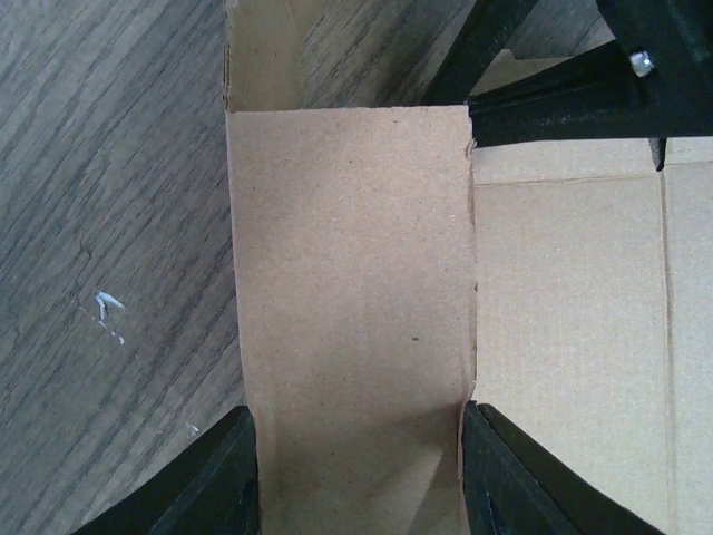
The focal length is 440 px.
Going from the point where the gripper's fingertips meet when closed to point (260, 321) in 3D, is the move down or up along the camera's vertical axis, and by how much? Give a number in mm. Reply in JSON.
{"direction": "up", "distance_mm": 25}

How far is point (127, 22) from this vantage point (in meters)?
0.176

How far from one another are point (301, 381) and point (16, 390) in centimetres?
16.8

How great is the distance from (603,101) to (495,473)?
9.6 cm

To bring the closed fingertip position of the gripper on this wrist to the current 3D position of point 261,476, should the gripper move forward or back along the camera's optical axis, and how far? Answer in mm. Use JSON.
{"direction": "back", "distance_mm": 26}

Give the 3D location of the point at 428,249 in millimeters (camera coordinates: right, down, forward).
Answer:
(13, -4, 85)

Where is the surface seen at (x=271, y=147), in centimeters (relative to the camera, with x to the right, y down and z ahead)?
(-1.7, -2.4, 8.3)

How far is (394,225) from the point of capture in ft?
0.279

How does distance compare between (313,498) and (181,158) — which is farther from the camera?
(181,158)

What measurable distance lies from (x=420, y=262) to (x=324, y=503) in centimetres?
5.2

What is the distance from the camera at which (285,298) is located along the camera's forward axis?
84 mm

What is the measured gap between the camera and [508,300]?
175 mm

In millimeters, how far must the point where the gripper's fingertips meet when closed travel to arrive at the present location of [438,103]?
94

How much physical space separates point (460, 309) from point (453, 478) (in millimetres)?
31

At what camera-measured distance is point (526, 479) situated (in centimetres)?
6.1

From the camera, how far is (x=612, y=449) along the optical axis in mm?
174

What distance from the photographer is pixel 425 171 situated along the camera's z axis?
85 millimetres

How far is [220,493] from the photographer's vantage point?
5.9 cm

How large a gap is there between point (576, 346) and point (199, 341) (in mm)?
153

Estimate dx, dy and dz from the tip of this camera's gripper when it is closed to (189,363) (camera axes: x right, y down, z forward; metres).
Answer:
(-0.071, 0.003, 0.084)

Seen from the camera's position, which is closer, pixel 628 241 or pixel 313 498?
pixel 313 498

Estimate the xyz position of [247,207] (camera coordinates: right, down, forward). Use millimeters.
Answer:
(-22, -12, 83)

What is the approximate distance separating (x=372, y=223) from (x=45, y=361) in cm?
17.2

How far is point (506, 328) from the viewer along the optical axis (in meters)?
0.176

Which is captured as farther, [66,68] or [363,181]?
[66,68]
